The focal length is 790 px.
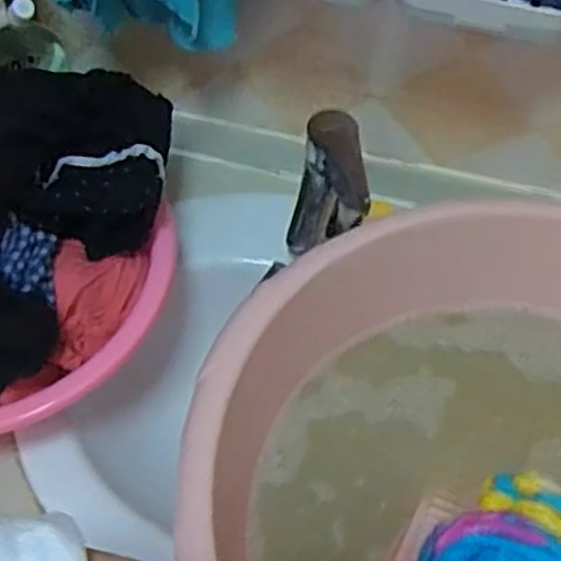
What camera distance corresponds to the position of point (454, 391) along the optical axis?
0.64m

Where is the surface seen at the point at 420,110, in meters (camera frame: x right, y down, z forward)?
(0.130, -0.163, 0.783)

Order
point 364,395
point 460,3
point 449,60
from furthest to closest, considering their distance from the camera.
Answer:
point 449,60 → point 364,395 → point 460,3

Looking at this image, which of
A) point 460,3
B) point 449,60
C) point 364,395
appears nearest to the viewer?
point 460,3

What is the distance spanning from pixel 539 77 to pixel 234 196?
336mm

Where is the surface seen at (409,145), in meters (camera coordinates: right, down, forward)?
(0.126, -0.135, 0.819)

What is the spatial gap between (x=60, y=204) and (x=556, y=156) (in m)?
0.47

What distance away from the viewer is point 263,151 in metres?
0.89

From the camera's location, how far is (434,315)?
2.234 feet

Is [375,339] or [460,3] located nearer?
[460,3]

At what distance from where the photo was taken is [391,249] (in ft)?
2.04

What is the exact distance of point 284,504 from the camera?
58.7 cm

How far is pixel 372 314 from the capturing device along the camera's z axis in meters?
0.66

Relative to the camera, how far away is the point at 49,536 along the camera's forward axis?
12.69 inches

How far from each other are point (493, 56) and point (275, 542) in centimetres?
45.4

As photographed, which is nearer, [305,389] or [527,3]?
[527,3]

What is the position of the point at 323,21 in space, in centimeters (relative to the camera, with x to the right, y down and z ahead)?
(3.6, -23.4, 72.5)

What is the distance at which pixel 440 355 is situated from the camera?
2.177 ft

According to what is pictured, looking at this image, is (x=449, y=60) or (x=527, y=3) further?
(x=449, y=60)

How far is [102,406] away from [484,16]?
1.513 ft

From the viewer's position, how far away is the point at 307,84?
0.81 meters

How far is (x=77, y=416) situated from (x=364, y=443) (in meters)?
0.27

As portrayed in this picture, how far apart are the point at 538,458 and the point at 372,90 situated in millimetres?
366
